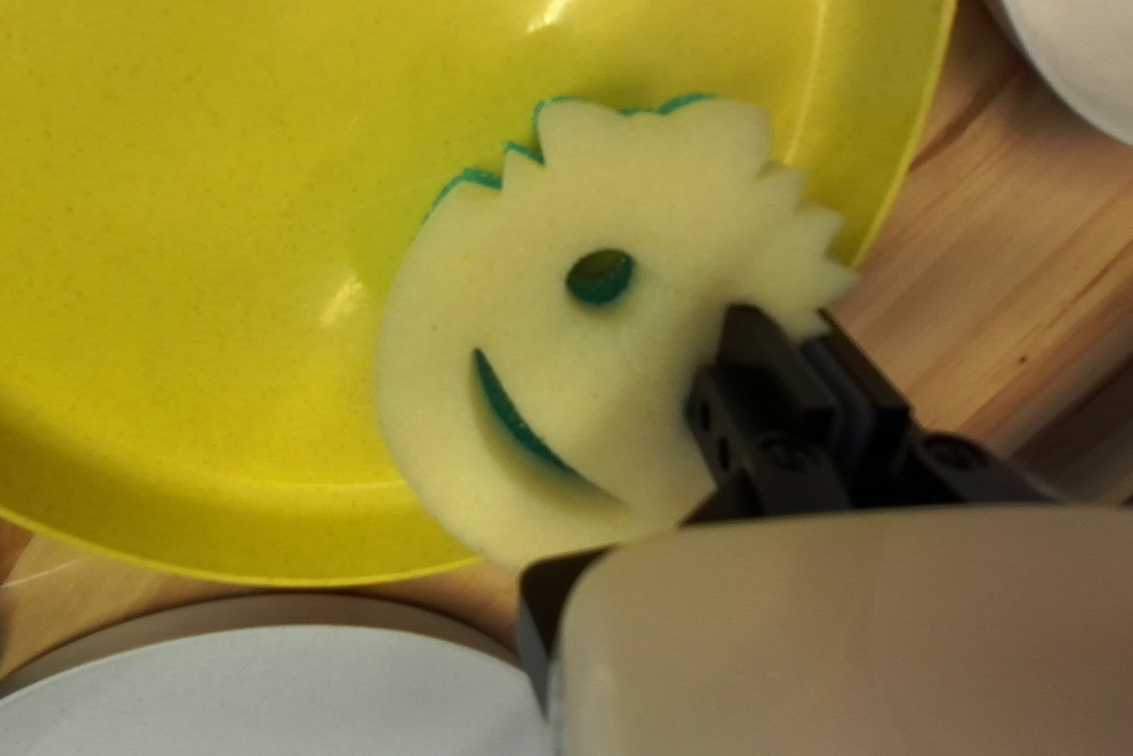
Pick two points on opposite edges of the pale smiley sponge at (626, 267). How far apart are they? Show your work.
Real size ≈ 10.3 cm
Endpoints: (448, 530), (739, 102)
Size in the image = sqrt((739 - 448)^2 + (530 - 102)^2) = 518 px
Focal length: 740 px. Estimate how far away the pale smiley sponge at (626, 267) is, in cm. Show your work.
Distance = focal length * real size / size in the image = 740 * 10.3 / 518 = 14.7 cm
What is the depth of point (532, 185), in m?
0.14
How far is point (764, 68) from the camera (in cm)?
17.7
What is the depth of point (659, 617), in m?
0.07
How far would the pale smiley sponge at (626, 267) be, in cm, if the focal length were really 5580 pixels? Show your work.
Distance = focal length * real size / size in the image = 5580 * 10.3 / 518 = 111.0 cm
